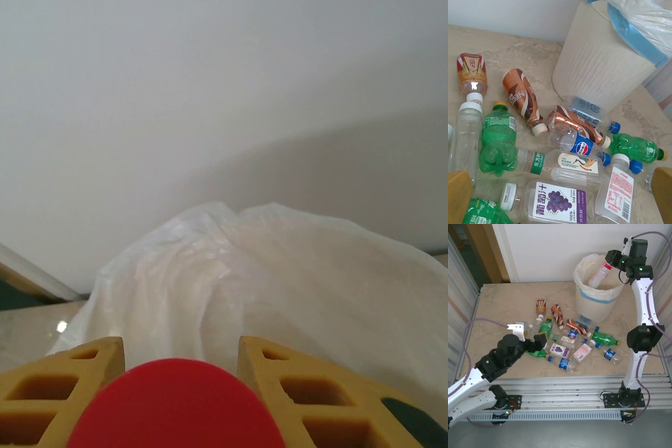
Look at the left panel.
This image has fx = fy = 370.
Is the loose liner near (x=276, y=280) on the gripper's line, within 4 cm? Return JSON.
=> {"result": false}
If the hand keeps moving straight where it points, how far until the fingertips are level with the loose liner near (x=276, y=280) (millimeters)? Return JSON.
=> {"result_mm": 130}
